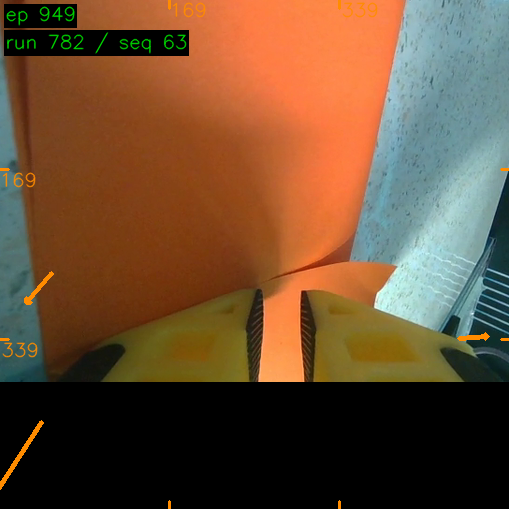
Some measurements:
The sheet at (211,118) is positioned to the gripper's left.
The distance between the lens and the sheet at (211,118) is 69 mm.
